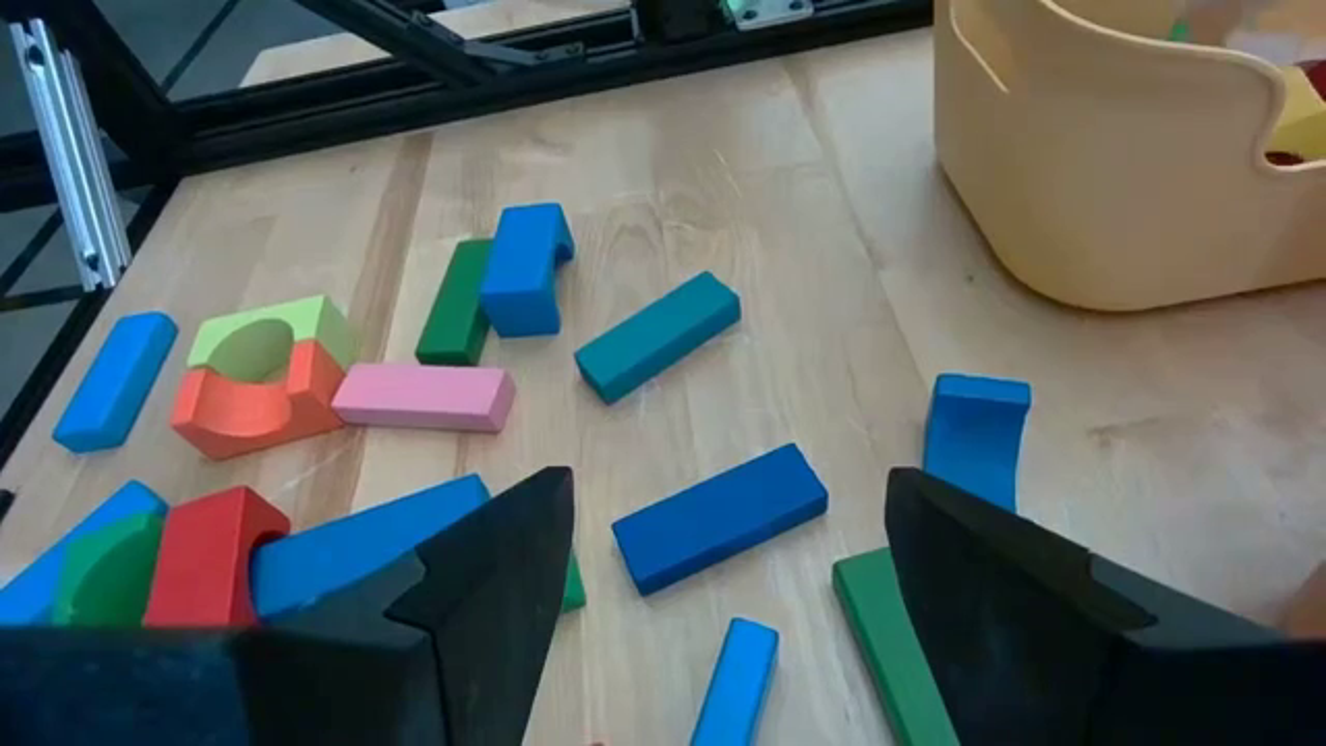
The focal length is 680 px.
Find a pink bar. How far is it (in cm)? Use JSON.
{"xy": [398, 394], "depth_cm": 28.3}
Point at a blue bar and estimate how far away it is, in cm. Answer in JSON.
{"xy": [742, 672], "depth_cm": 18.7}
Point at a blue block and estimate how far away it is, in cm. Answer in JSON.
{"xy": [761, 498], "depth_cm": 23.0}
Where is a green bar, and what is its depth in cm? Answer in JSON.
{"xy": [452, 334], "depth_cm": 29.9}
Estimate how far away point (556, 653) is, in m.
0.221
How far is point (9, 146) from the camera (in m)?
0.480
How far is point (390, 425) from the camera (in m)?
0.291
